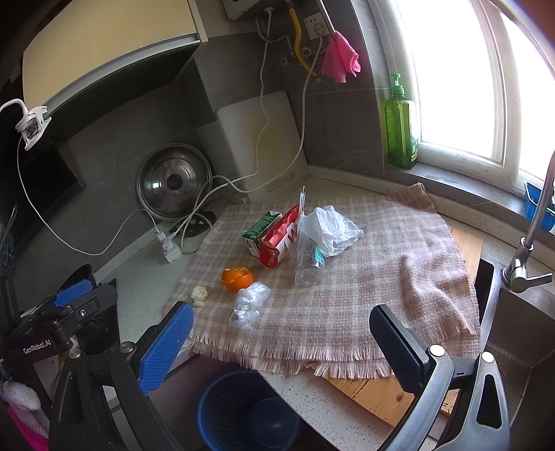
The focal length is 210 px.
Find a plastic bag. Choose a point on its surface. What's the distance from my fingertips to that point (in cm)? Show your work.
Where the fingertips would meet: pixel (281, 298), depth ~ 12.9 cm
Plastic bag: pixel (249, 298), depth ~ 36.5 cm
Ahead = object depth - fingertip depth = 36.5 - 12.9 = 23.6 cm
Right of the fingertips ~ -5.5 cm
Down from the fingertips ~ 6.6 cm
Distance = sqrt(ahead**2 + right**2 + down**2) = sqrt(23.6**2 + (-5.5)**2 + 6.6**2) = 25.1 cm
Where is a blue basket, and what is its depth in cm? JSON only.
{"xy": [228, 404], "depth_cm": 44.8}
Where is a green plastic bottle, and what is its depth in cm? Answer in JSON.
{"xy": [399, 110], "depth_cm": 44.7}
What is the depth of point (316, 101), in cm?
61.1
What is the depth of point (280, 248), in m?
0.427
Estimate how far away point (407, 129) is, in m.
0.462
